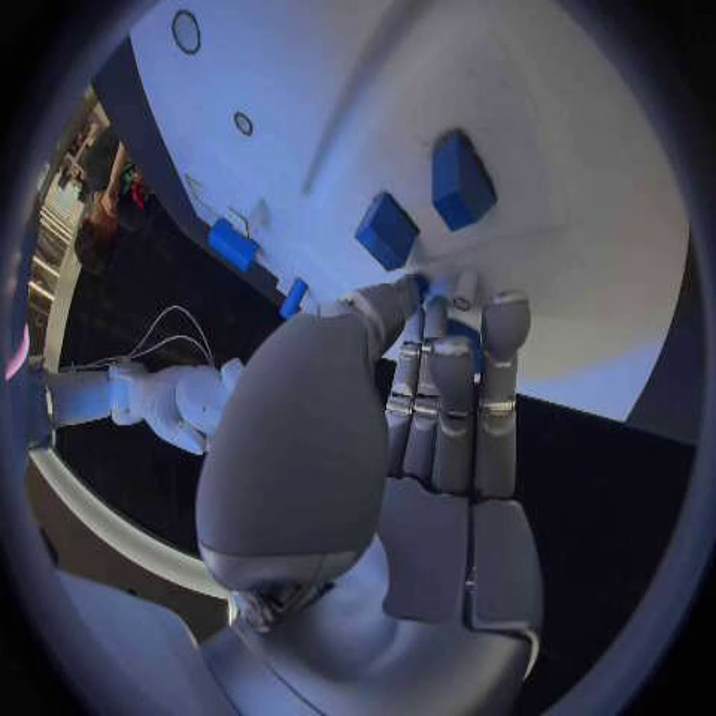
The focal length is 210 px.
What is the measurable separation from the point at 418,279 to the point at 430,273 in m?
0.010

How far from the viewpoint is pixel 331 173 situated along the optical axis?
77 millimetres

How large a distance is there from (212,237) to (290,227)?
128mm

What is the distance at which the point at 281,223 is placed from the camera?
141 mm

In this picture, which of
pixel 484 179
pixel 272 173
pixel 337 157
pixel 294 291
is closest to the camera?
pixel 484 179

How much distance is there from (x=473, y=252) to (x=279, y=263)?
220 mm

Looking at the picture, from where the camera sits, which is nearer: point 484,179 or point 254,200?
point 484,179

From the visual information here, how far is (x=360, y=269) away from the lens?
138 mm

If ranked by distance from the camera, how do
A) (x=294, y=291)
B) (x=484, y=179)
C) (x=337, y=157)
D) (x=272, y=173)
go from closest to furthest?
(x=484, y=179) → (x=337, y=157) → (x=272, y=173) → (x=294, y=291)

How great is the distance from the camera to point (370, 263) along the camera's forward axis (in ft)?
0.404

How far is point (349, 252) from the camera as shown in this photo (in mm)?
126

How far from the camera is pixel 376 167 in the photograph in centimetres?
6.3

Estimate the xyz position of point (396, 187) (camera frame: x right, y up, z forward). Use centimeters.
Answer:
(1.4, 5.1, 6.5)

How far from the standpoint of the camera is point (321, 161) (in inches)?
2.86

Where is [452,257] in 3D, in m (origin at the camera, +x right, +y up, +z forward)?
(0.041, 0.035, 0.079)

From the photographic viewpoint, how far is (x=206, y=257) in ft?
1.674

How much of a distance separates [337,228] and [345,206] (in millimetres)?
21

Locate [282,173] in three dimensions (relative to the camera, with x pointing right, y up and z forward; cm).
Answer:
(-4.2, 8.2, 8.9)

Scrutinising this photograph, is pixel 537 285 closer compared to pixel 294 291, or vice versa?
pixel 537 285

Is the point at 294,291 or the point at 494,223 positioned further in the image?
the point at 294,291

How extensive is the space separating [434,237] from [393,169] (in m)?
0.029

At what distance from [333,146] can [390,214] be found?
1.28 inches

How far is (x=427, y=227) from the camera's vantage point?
0.239 feet
